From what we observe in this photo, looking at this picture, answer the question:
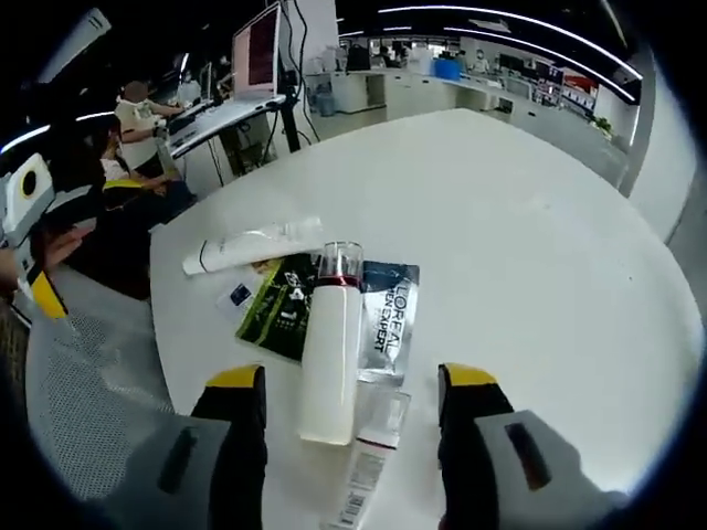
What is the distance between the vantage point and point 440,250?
249 millimetres

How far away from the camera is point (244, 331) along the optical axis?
20.3 centimetres

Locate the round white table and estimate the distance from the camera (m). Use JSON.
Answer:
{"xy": [530, 221], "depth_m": 0.270}

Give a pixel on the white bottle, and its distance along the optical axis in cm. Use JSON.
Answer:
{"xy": [331, 359], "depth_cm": 14.1}

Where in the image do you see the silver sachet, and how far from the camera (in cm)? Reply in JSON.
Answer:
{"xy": [394, 315], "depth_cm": 20.1}

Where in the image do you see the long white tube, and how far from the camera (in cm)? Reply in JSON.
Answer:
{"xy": [252, 245], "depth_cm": 24.9}

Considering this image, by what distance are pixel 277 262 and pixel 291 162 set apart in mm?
275

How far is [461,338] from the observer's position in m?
0.18

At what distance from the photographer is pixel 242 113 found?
1.147ft

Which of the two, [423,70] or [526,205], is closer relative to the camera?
[526,205]

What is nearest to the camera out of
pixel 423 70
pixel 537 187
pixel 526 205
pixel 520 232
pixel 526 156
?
pixel 520 232

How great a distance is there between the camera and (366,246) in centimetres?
26.2

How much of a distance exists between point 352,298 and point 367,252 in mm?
94

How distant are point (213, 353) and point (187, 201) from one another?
1.44 metres

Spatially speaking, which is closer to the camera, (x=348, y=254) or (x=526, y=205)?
(x=348, y=254)

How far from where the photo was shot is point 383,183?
345mm

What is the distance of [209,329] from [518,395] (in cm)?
30.7

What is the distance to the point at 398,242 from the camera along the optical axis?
0.26 metres

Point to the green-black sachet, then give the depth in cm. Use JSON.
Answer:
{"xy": [282, 300], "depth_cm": 22.1}

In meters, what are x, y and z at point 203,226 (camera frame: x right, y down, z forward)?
(-0.245, -0.061, 0.327)

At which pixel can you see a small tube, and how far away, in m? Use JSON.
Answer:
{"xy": [370, 459], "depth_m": 0.109}

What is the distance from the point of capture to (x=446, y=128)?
531mm

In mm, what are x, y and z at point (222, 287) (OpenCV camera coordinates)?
(-151, 28, 242)
